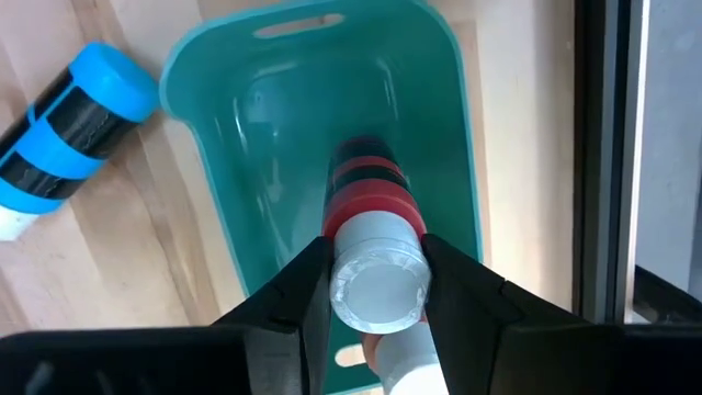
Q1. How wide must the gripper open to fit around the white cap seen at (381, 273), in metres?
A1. 0.025 m

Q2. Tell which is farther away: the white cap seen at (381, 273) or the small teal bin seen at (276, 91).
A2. the small teal bin

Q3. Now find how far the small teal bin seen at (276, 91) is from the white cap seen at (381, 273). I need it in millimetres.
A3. 119 mm

